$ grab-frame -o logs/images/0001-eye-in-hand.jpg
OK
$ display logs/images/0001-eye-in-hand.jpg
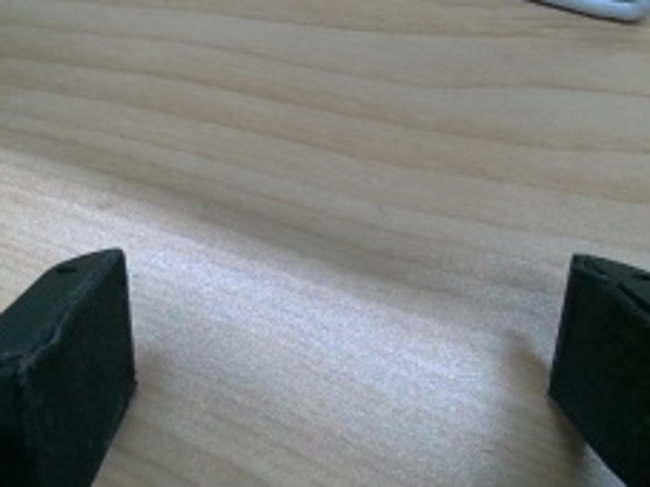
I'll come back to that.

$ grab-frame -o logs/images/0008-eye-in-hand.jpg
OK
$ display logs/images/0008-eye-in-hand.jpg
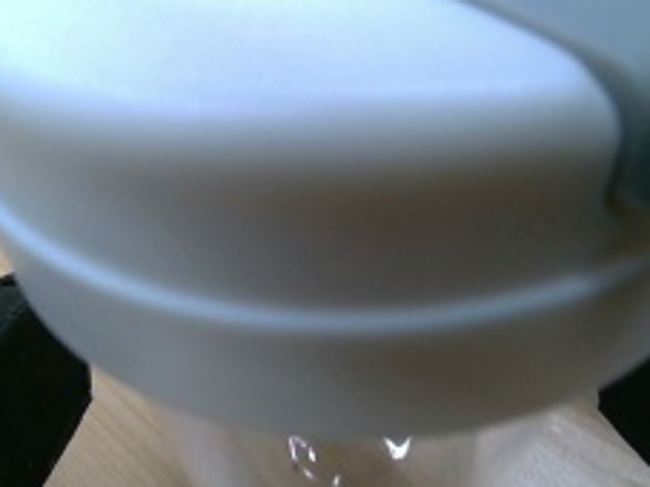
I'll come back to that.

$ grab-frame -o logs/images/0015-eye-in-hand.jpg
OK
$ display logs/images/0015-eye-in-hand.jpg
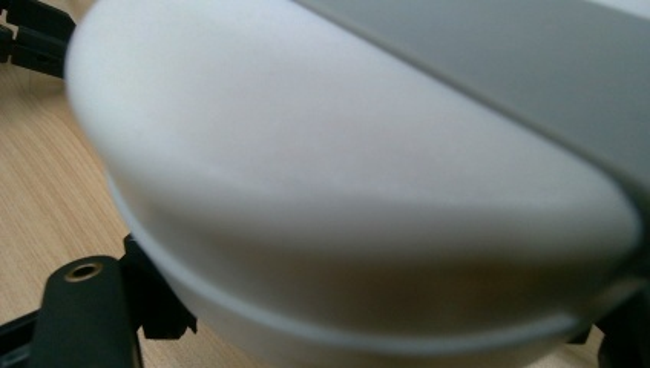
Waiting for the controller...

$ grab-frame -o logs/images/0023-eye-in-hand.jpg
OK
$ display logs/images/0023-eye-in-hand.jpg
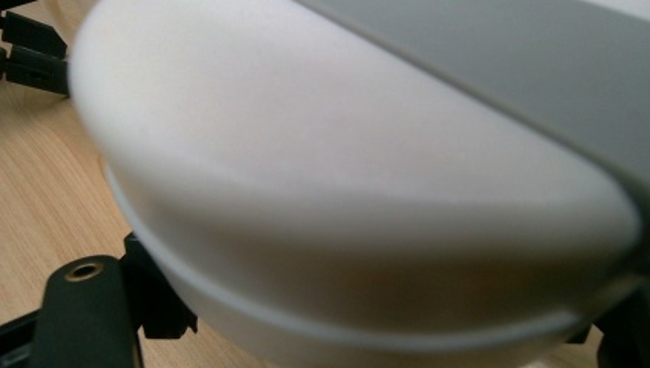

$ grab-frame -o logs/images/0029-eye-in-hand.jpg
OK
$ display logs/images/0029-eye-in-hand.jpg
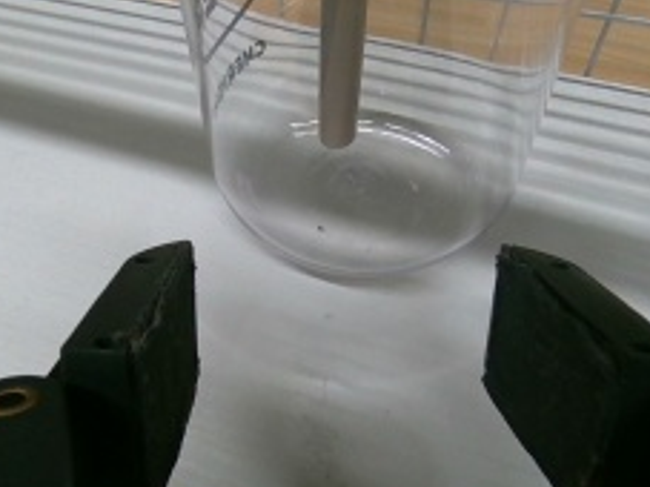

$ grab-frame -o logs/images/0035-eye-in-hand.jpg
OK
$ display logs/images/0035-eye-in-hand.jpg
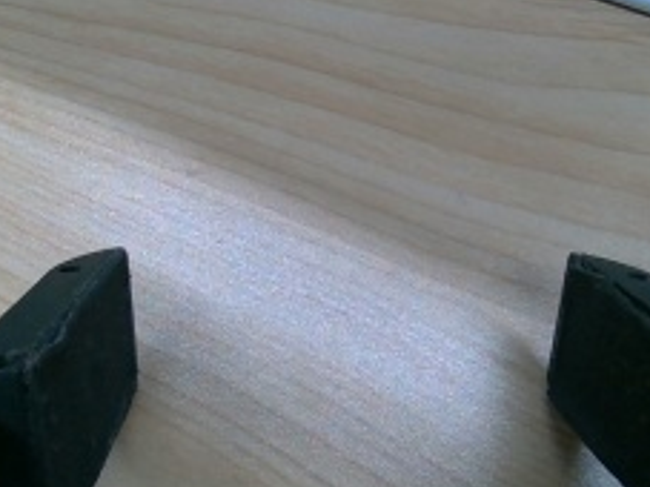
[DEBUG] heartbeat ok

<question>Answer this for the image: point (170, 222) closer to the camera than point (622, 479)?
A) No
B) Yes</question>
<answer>A</answer>
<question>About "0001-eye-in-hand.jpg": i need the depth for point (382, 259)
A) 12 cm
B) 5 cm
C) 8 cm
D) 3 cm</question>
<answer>A</answer>
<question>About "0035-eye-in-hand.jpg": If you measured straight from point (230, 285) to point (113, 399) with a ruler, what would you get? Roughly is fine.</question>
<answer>4 cm</answer>
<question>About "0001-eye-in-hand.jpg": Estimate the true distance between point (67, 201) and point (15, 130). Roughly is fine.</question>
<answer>2 cm</answer>
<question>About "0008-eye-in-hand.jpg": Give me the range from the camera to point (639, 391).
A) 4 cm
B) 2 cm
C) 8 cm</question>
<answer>C</answer>
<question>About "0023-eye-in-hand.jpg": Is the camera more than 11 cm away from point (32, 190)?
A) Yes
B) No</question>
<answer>A</answer>
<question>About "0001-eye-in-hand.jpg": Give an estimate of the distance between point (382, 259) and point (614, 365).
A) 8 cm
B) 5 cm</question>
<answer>B</answer>
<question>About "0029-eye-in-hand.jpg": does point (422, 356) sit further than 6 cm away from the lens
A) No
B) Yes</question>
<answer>B</answer>
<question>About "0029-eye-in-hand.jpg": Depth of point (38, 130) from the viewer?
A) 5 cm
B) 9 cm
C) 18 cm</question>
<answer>C</answer>
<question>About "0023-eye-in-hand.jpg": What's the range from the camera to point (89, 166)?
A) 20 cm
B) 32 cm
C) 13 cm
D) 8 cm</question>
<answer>A</answer>
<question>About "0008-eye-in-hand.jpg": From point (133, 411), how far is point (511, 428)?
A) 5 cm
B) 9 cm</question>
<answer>B</answer>
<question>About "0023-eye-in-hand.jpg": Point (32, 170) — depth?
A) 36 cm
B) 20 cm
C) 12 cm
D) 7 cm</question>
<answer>B</answer>
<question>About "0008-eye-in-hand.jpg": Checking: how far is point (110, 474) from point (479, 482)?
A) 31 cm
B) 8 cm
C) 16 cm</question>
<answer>B</answer>
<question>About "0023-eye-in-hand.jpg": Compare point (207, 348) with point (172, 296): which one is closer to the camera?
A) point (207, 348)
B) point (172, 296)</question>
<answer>B</answer>
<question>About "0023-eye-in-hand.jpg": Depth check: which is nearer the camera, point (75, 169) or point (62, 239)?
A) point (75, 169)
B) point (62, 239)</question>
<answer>B</answer>
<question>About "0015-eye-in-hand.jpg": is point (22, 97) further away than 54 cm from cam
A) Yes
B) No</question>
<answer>B</answer>
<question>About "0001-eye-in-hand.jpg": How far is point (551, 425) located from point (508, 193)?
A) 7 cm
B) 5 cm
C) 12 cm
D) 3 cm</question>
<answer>B</answer>
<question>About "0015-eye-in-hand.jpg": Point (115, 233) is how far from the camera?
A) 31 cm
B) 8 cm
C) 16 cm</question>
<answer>C</answer>
